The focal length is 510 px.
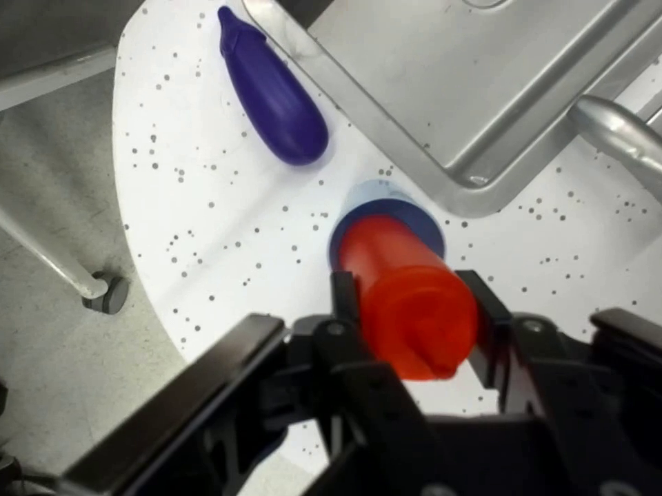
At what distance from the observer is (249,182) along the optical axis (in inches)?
10.52

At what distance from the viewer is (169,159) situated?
0.874 feet

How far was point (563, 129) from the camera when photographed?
0.843 feet

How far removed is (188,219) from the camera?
0.271m

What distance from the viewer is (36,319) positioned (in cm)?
85.0

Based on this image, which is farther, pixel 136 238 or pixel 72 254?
pixel 72 254

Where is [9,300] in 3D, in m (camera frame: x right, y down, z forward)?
(-0.541, 0.088, 0.845)

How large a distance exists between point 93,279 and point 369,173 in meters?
0.639

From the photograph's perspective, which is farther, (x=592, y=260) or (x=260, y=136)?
(x=592, y=260)

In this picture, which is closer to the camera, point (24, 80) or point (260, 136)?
point (260, 136)

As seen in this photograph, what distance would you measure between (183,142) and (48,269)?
699mm

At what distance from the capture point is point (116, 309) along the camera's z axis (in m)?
0.815

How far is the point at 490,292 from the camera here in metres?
0.151

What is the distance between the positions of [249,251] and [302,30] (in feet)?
0.381

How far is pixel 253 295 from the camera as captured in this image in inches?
10.91

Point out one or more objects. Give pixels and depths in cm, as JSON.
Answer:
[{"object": "eggplant", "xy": [276, 100], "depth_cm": 23.8}, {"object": "sink", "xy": [469, 83], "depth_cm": 31.7}, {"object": "sauce bottle", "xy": [411, 295], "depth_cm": 14.0}]

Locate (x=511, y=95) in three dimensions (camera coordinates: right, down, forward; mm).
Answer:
(112, -95, 318)

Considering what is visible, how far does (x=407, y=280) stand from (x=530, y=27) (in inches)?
9.64
